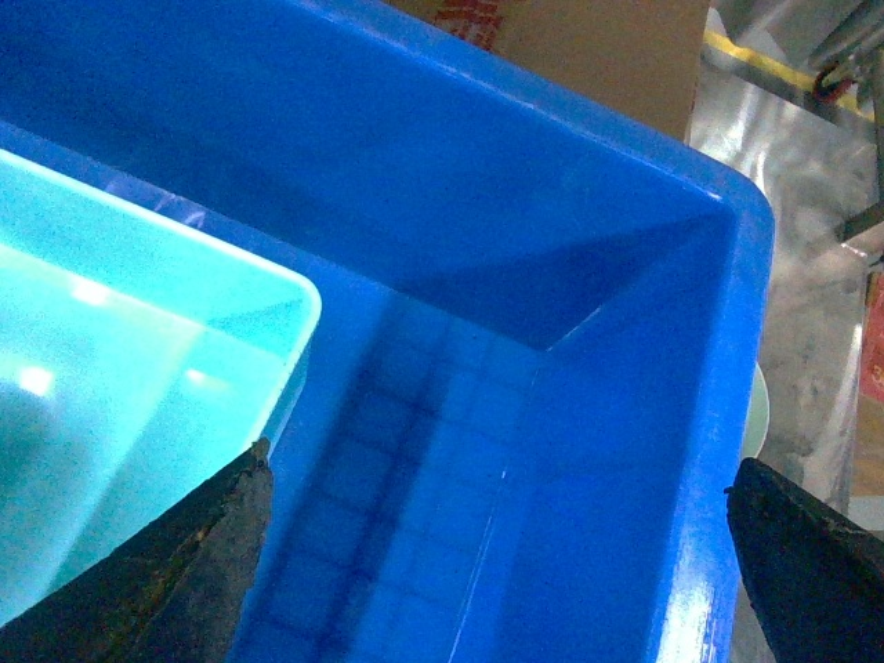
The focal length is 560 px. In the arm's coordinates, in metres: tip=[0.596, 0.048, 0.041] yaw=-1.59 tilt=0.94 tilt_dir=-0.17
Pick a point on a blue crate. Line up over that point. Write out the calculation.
Blue crate: at (504, 459)
Going straight down, the gripper lands at: (391, 537)
Gap right in the picture ≈ 0.059 m
Gap up in the picture ≈ 0.042 m
Picture right, in the arm's axes = (cos(yaw), sin(yaw)) = (cos(-1.59), sin(-1.59)) = (-0.019, -1.000)
Picture up, in the arm's axes = (-sin(yaw), cos(yaw)) = (1.000, -0.019)
Move = gap right × picture right + gap up × picture up = 0.059 × (-0.019, -1.000) + 0.042 × (1.000, -0.019) = (0.041, -0.060) m
New position = tip + move = (0.596, 0.048) + (0.041, -0.060) = (0.637, -0.012) m
Length of the move = √(0.041² + (-0.060)²) = 0.073 m
Already lined up (within 0.02 m)? 0.073 ≥ 0.02, so no
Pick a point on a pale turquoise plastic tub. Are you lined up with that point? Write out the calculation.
Pale turquoise plastic tub: at (155, 341)
Going straight down, the gripper lands at: (391, 537)
Gap right in the picture ≈ -0.126 m
Gap up in the picture ≈ 0.088 m
Picture right, in the arm's axes = (cos(yaw), sin(yaw)) = (cos(-1.59), sin(-1.59)) = (-0.019, -1.000)
Picture up, in the arm's axes = (-sin(yaw), cos(yaw)) = (1.000, -0.019)
Move = gap right × picture right + gap up × picture up = -0.126 × (-0.019, -1.000) + 0.088 × (1.000, -0.019) = (0.090, 0.124) m
New position = tip + move = (0.596, 0.048) + (0.090, 0.124) = (0.686, 0.172) m
Length of the move = √(0.090² + 0.124²) = 0.153 m
Lined up (within 0.02 m)? 0.153 ≥ 0.02, so no
